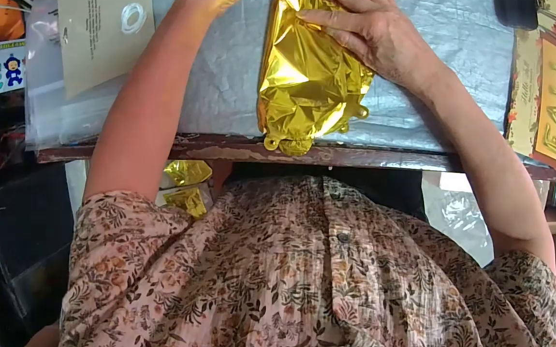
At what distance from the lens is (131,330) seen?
0.561 ft

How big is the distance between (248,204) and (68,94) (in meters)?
0.315

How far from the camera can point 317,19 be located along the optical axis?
29.7 centimetres

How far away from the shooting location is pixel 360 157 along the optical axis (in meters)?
0.327

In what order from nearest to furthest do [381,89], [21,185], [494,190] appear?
[494,190]
[381,89]
[21,185]

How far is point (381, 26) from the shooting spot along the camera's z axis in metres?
0.255

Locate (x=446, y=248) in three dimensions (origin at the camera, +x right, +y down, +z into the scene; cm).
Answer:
(19.5, 8.4, 29.7)

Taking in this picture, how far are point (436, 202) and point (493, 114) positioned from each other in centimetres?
86.3

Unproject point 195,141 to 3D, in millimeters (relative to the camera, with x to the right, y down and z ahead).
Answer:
(-100, -40, 353)

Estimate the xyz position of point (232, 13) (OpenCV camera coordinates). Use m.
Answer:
(-0.054, -0.193, 0.320)

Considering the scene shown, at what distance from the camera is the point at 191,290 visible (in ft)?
0.774

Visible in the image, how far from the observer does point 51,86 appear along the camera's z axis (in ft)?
1.134

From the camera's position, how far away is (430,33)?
30.0 centimetres

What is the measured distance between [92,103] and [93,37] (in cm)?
9.5

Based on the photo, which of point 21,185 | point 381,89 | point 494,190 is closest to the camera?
point 494,190

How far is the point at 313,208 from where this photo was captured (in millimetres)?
344

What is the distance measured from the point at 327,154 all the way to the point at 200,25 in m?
0.192

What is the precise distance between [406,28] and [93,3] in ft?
1.343

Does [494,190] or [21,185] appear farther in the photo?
[21,185]

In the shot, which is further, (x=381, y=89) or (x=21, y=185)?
(x=21, y=185)

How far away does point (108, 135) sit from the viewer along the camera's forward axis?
0.248 metres

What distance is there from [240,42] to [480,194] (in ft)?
1.050
